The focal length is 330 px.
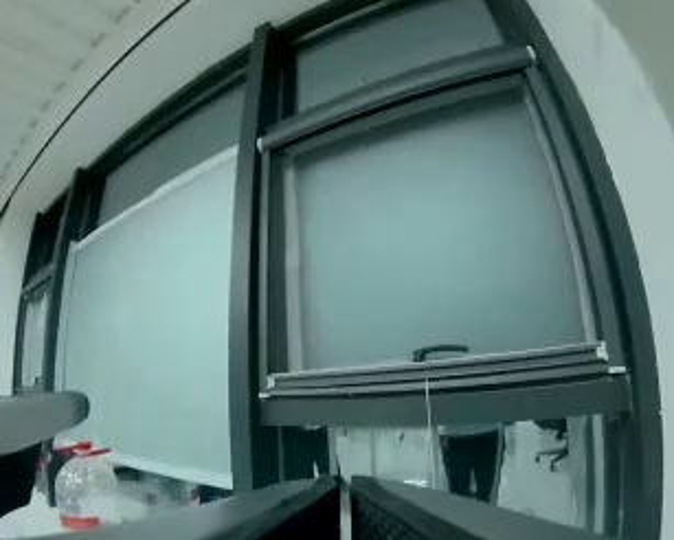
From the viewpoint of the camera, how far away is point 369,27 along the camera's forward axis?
1237 millimetres

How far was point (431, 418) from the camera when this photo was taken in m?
0.632

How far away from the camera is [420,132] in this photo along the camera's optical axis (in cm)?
91.7

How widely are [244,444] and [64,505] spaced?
840mm

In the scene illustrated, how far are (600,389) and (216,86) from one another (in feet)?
6.035

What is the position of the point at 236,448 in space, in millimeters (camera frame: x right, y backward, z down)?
(-268, -768, 462)

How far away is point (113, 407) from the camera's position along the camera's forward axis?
1233mm

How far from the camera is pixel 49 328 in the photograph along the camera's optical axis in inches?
62.55

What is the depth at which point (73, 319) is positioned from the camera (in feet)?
5.287

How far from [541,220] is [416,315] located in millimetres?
374

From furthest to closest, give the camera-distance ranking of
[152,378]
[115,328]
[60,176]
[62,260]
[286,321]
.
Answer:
1. [60,176]
2. [62,260]
3. [115,328]
4. [152,378]
5. [286,321]

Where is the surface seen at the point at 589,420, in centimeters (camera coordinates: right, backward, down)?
(56.8, -58.5, 32.0)

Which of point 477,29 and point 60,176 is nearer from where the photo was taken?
point 477,29

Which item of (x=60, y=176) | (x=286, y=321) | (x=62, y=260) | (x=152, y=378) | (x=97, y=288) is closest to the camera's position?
(x=286, y=321)

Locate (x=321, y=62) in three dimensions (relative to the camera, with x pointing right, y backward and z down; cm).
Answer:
(-6.4, -129.8, -86.9)

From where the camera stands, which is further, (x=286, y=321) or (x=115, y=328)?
(x=115, y=328)

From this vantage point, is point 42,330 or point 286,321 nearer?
point 286,321

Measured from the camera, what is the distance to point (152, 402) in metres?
1.106

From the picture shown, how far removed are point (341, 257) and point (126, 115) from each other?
164.0cm

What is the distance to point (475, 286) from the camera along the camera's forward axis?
0.738m

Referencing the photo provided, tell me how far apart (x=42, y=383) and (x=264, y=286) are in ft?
5.728

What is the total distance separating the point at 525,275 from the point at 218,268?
3.039ft

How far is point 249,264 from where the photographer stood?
0.912 metres
